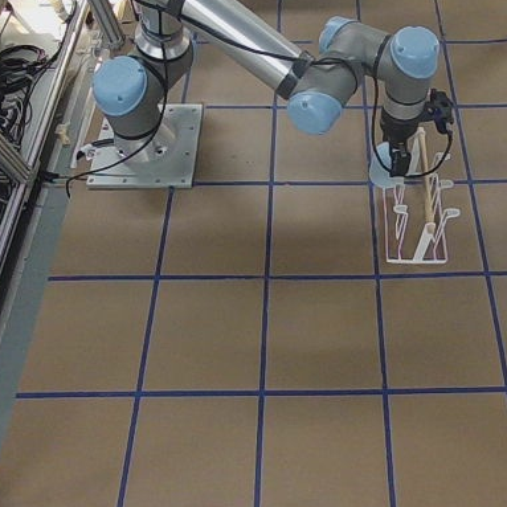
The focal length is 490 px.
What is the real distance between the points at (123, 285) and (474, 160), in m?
0.873
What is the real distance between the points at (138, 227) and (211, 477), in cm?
55.1
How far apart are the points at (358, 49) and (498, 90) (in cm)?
69.5
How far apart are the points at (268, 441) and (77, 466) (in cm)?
34.6
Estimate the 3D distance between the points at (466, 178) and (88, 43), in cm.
220.2
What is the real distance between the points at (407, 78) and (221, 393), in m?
0.676
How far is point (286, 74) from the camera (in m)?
0.728
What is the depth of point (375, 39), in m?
0.787
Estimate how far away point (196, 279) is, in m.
1.061
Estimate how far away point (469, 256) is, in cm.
108.4
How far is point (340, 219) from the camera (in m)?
1.138
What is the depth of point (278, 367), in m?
0.971
